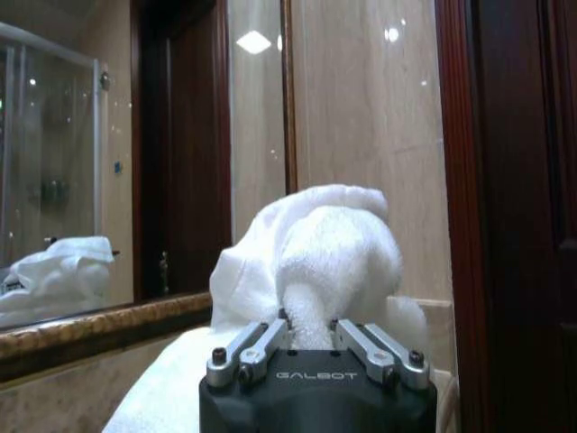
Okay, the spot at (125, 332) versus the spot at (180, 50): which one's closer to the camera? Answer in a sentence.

That would be the spot at (125, 332).

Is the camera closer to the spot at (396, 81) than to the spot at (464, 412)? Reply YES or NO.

NO

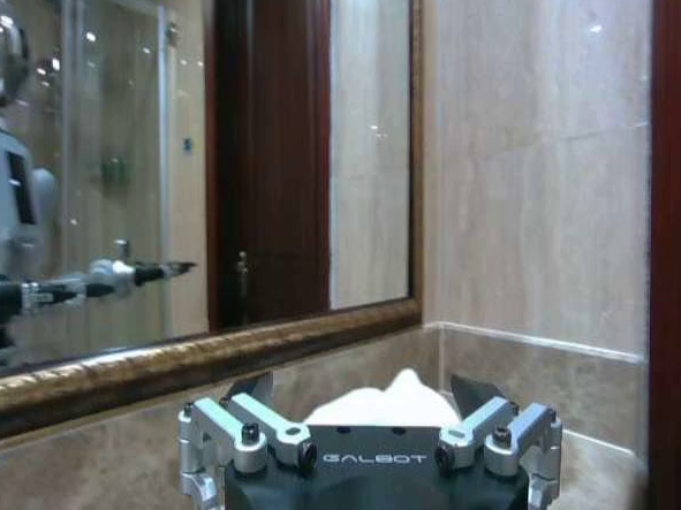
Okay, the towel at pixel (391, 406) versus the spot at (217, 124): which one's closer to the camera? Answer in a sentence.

That would be the towel at pixel (391, 406).

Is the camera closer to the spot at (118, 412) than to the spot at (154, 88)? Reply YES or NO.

YES

